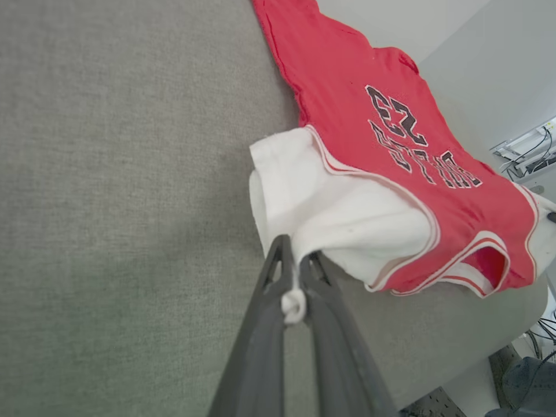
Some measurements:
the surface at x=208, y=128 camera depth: 8.1in.
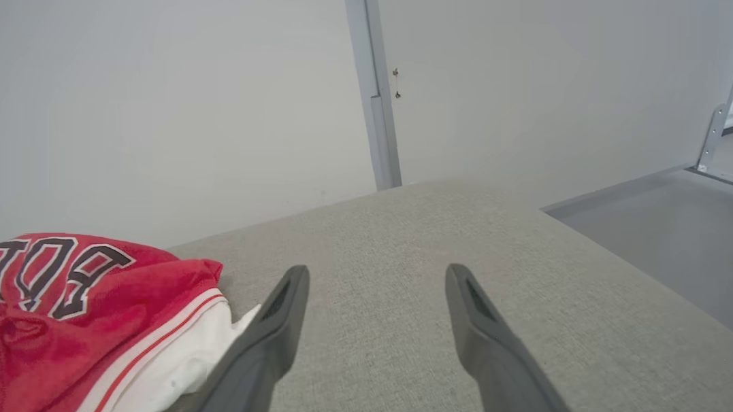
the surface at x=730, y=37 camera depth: 34.1in.
